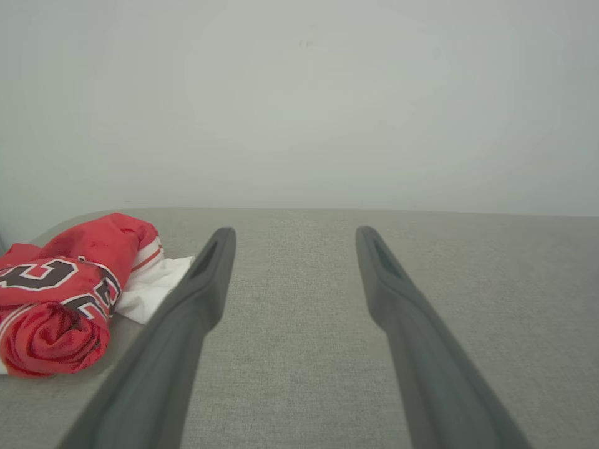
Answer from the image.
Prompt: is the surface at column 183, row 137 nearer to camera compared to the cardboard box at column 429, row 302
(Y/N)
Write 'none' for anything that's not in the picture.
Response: none

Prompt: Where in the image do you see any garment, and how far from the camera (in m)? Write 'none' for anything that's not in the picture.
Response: column 40, row 294, 0.214 m

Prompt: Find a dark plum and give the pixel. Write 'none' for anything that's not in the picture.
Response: none

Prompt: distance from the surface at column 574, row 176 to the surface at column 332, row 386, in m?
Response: Around 0.769 m.

